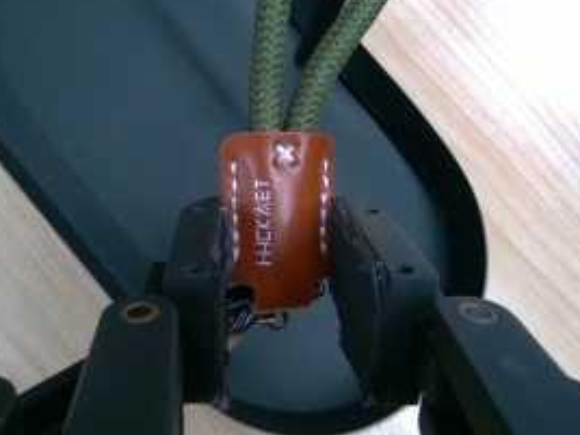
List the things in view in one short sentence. A brown leather tag with a green braided cord, a dark tray, a light wooden surface and the gripper's black jaws are in view.
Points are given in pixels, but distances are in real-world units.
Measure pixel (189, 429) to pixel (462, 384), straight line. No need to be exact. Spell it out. One hundred eighty millimetres.
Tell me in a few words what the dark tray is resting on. A light wooden surface
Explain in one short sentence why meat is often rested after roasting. Resting lets the juices settle back through the meat so that fewer run out when it is cut.
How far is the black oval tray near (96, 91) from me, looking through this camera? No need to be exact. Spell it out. Two hundred eighteen millimetres.
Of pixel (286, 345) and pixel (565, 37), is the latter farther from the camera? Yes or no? Yes.
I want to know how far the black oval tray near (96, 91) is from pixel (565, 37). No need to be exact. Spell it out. Two hundred fifty millimetres.
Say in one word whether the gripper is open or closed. Open
